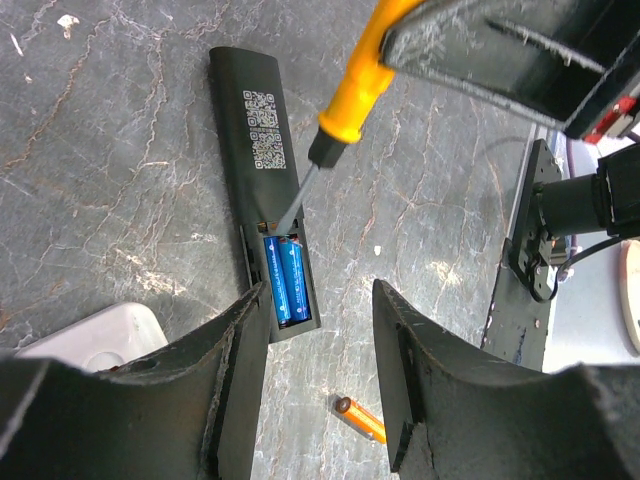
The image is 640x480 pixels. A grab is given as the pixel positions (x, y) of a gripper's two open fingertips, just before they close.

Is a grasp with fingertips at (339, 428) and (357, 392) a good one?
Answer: Yes

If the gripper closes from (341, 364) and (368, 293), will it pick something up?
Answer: No

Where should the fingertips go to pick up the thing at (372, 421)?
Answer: [[342, 449], [368, 384]]

